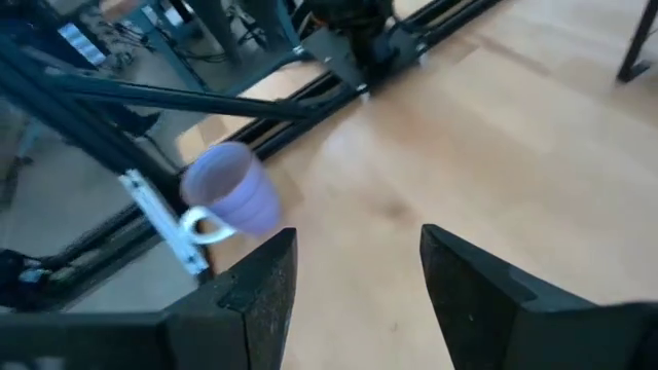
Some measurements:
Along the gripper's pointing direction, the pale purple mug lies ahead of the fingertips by 24.1 centimetres.
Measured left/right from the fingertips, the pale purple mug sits 11.9 centimetres left.
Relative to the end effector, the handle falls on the left.
